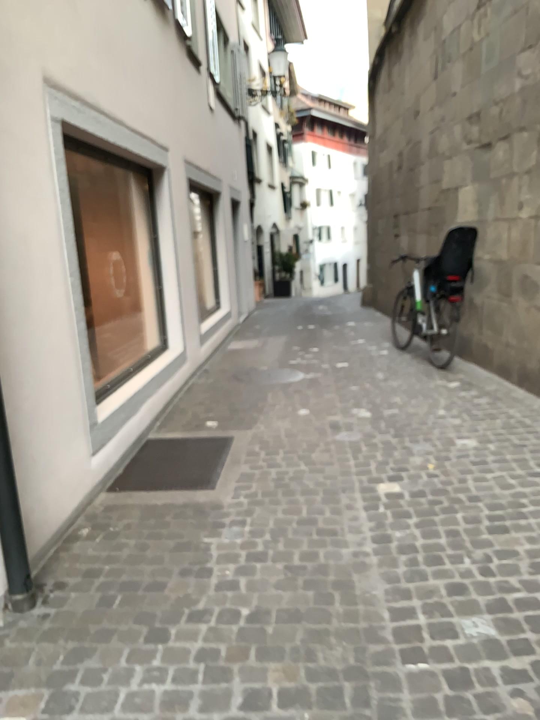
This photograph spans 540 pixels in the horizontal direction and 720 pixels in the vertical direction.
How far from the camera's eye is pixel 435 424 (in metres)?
4.25

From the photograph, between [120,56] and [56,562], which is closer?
[56,562]

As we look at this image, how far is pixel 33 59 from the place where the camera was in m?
2.90

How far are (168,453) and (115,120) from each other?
91.6 inches

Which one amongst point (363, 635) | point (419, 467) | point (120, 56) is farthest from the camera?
point (120, 56)

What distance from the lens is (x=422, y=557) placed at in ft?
8.54

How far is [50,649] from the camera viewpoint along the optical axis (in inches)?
85.0

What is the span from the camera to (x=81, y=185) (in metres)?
3.84

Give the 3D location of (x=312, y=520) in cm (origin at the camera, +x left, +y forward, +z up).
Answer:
(-20, 302, -81)

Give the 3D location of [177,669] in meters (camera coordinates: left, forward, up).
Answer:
(0.31, 2.03, -1.04)

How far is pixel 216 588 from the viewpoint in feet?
8.18

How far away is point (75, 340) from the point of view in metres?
3.27

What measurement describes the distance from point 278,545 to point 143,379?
2352 mm

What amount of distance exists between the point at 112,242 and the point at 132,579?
2.62 m

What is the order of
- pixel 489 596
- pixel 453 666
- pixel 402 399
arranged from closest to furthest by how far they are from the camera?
pixel 453 666
pixel 489 596
pixel 402 399

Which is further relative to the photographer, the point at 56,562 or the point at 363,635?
the point at 56,562

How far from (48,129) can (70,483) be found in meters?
1.78

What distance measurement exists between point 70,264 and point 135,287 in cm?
161

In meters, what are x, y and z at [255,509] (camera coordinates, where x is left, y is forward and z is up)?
(0.08, 3.19, -0.80)

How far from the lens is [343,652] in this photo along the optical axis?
81.9 inches

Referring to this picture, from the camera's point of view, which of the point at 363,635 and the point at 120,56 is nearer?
the point at 363,635

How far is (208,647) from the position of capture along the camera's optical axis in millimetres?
2133

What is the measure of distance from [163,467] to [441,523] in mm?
1792
